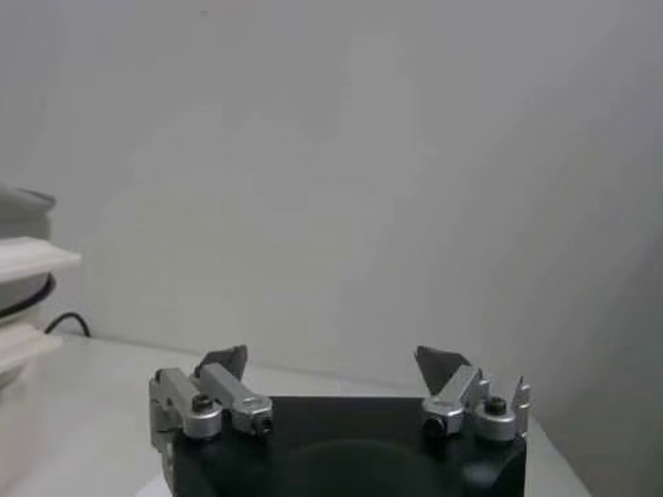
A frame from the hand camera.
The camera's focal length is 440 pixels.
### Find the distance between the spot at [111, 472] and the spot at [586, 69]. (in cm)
64.4 cm

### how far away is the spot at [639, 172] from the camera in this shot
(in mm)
534 mm

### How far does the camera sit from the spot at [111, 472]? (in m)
0.362 m

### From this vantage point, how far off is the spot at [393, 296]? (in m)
0.589 m

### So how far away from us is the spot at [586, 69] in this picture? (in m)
0.522 m

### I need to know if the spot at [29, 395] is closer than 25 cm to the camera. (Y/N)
N

